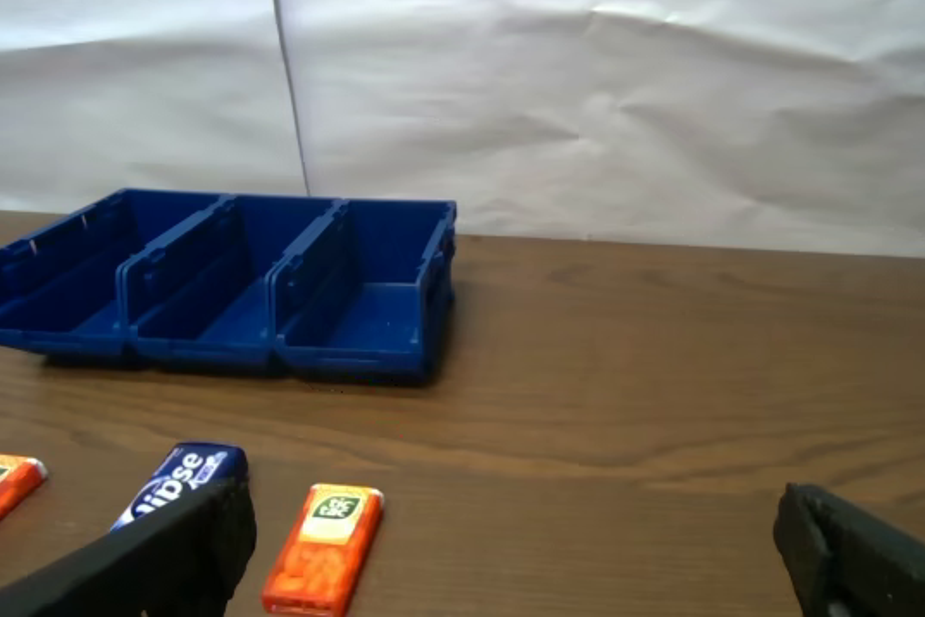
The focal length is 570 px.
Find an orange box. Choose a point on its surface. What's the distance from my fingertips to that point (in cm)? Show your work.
Where the fingertips would meet: at (522, 485), depth ≈ 9.9 cm
Orange box: at (314, 573), depth ≈ 25.2 cm
Ahead = object depth - fingertip depth = 25.2 - 9.9 = 15.3 cm
Right of the fingertips ≈ -9.3 cm
Down from the fingertips ≈ 8.6 cm
Straight-line distance = √(ahead² + right² + down²) = √(15.3² + (-9.3)² + 8.6²) = 19.9 cm
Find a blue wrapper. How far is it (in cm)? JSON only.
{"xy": [200, 462], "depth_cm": 29.3}
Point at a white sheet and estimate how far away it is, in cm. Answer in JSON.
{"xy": [131, 92], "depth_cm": 56.8}
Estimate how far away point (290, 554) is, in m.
0.26
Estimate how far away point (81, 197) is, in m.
0.64
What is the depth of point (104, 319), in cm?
44.3
